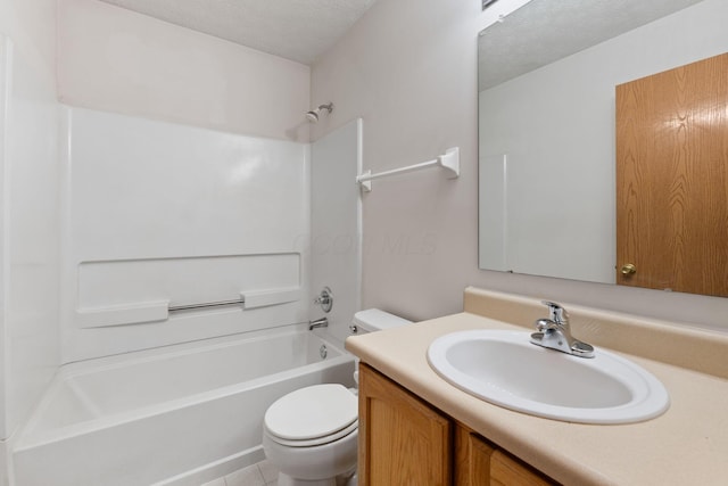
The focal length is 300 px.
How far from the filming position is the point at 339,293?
202 cm

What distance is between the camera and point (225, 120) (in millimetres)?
2094

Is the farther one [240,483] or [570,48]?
[240,483]

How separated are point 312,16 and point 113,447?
7.69ft

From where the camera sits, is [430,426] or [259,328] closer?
[430,426]

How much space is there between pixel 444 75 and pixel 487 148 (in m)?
0.41

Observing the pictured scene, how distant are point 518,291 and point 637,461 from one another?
67 cm

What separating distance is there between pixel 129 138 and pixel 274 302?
136cm

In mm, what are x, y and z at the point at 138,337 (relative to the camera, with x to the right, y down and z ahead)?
(-1353, 566, 1812)

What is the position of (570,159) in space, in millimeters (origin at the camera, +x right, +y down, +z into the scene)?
(629, -253, 921)

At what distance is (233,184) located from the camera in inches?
82.6

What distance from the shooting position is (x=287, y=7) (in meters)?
1.72

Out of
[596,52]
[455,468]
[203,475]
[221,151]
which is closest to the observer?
[455,468]

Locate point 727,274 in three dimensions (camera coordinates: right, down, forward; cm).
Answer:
(80, 7, 66)

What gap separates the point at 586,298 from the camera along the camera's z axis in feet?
2.89

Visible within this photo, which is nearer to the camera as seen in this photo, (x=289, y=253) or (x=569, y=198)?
(x=569, y=198)

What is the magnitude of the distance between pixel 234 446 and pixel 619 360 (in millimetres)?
1606

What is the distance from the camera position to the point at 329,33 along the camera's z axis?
6.47 ft

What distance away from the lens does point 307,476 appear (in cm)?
110

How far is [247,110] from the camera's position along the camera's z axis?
217 centimetres

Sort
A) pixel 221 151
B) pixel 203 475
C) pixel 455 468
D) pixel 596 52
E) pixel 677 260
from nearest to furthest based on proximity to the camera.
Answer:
pixel 455 468 → pixel 677 260 → pixel 596 52 → pixel 203 475 → pixel 221 151

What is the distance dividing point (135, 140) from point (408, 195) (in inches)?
64.8

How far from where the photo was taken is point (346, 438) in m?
1.15
